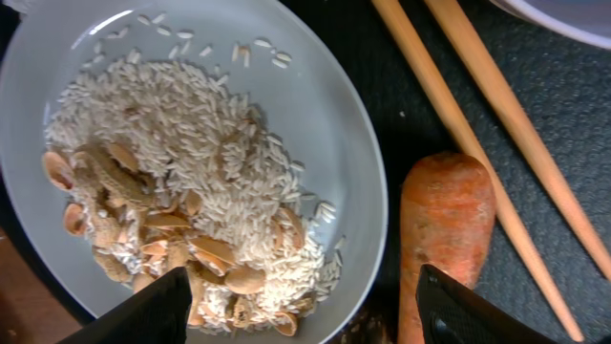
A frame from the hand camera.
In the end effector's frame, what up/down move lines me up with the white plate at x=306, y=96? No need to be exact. 0.04 m up
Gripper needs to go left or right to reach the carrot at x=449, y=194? Right
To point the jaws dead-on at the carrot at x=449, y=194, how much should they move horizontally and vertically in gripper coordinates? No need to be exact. 0.05 m right, then 0.02 m up
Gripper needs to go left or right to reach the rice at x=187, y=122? Left
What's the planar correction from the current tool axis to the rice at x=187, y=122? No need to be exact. 0.05 m left, then 0.03 m up
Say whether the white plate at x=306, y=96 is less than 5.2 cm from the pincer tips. No
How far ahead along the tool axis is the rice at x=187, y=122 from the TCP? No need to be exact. 0.06 m
